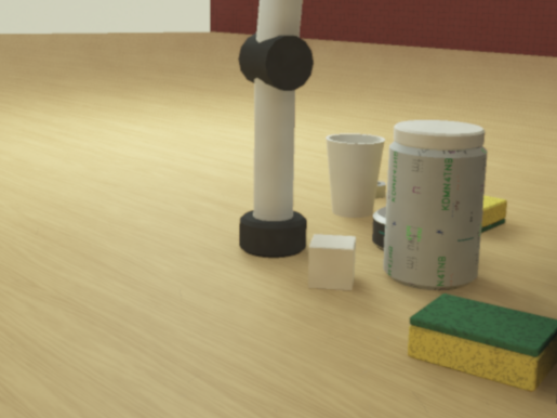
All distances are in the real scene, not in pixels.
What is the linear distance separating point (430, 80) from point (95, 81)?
42.45 inches

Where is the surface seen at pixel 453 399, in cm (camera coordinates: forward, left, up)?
(50.9, -11.3, -12.3)

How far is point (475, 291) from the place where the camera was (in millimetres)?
698

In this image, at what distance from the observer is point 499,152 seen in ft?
4.467

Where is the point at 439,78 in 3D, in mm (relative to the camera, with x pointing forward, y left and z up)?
(2691, -555, 449)

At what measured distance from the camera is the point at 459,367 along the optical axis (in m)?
0.544

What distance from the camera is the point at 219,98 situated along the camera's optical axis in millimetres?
2026

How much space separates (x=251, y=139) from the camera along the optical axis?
56.79 inches

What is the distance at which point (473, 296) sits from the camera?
68.7 cm

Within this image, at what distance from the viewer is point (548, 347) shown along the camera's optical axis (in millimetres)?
531

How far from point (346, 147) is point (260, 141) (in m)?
0.164

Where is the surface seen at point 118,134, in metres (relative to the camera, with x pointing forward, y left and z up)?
(1.461, 0.292, 0.136)

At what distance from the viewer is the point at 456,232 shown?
682 millimetres

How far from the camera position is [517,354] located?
51.8 centimetres
